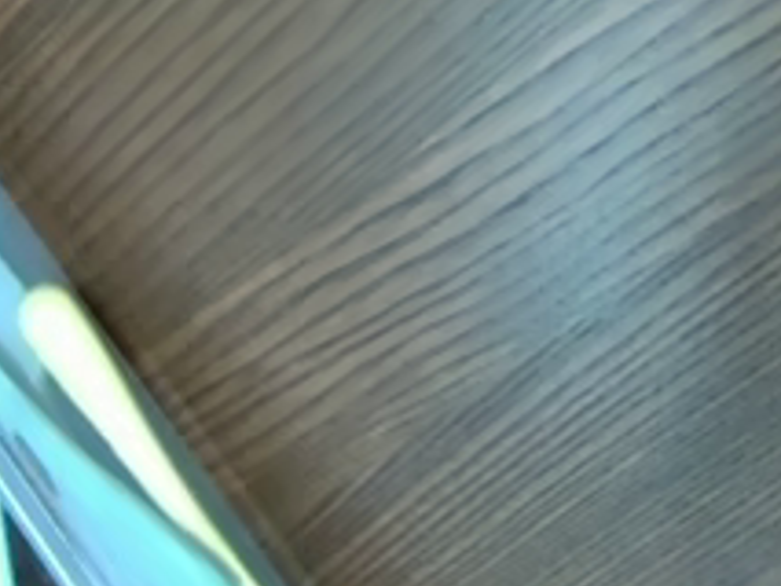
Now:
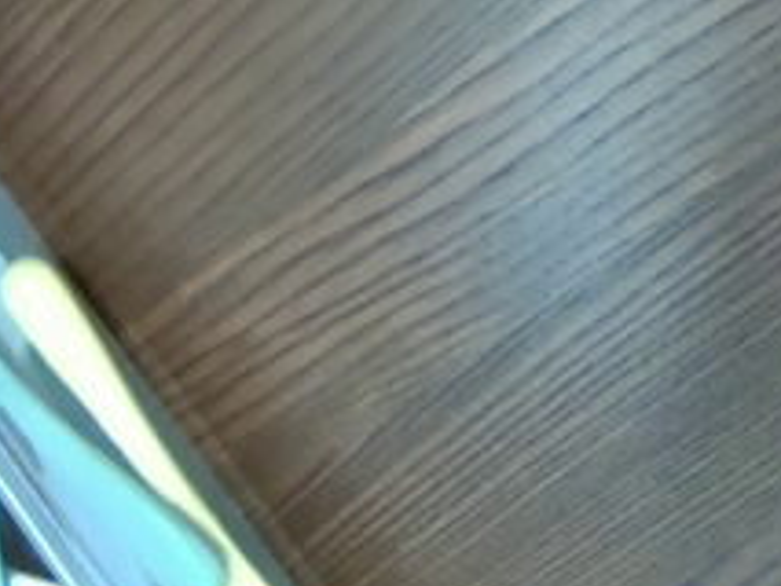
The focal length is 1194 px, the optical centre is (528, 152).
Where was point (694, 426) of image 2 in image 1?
[706, 457]
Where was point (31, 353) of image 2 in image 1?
[47, 379]
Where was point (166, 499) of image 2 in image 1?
[180, 526]
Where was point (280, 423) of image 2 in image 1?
[293, 451]
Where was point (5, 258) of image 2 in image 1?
[23, 285]
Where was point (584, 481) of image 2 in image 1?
[596, 511]
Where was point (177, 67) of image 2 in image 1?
[195, 97]
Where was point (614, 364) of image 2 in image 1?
[626, 394]
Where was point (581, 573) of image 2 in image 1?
out of view
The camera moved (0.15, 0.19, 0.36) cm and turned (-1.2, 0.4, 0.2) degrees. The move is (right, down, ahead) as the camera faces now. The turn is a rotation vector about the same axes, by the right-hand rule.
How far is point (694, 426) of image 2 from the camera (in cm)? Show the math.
In image 1: (706, 457)
Lens distortion: small
Without the rotation = (706, 457) rotated by (1.2, -0.4, -0.2) degrees = (698, 430)
Disparity in x = 698 − 694 = 4 px, too small to triangulate
Depth by eye ≈ 35.7 cm
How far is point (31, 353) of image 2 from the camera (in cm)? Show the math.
In image 1: (47, 379)
Lens distortion: small
Without the rotation = (47, 379) rotated by (1.2, -0.4, -0.2) degrees = (40, 355)
Disparity in x = 40 − 31 = 9 px, too small to triangulate
Depth by eye ≈ 38.2 cm
